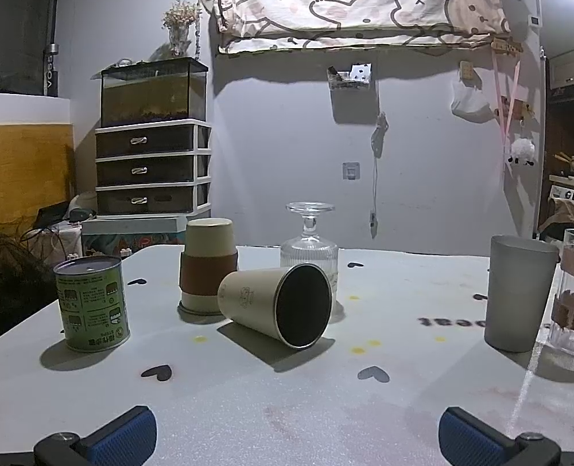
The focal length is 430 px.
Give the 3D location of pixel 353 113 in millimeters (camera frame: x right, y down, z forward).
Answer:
(211, -392, 1340)

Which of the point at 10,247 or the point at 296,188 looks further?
the point at 296,188

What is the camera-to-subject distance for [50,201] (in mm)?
1320

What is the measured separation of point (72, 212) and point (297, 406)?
4.050ft

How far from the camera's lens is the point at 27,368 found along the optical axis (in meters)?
0.34

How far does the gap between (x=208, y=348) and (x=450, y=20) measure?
129.1cm

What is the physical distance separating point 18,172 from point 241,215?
761mm

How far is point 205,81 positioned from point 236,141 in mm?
241

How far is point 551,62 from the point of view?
115.75 inches

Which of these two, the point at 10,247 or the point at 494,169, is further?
the point at 494,169

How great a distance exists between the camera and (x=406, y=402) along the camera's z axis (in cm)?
30.7

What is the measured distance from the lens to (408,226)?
4.532 ft

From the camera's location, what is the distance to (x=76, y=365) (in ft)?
1.17

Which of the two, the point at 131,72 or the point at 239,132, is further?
the point at 239,132

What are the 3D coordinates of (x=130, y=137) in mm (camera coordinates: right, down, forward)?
(-464, -299, 1211)

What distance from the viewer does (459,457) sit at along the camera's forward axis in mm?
108

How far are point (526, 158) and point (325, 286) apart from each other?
115.6 centimetres

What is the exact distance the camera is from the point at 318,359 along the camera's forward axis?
0.38 m

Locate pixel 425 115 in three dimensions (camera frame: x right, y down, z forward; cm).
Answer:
(44.0, -39.5, 131.0)

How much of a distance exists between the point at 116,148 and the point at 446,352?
3.717 ft

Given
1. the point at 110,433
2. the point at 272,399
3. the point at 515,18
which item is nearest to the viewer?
the point at 110,433

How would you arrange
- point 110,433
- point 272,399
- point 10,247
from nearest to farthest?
point 110,433, point 272,399, point 10,247

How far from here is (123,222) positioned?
3.902 ft
